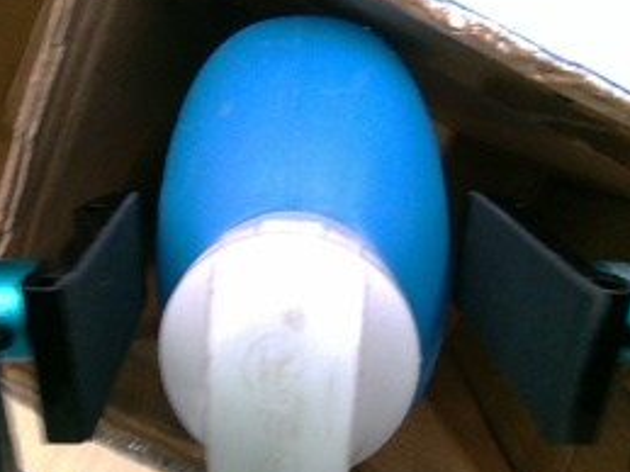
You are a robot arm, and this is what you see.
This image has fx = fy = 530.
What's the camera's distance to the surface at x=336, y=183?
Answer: 82 millimeters
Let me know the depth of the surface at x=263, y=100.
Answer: 88 millimeters
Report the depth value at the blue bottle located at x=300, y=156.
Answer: 83 millimeters
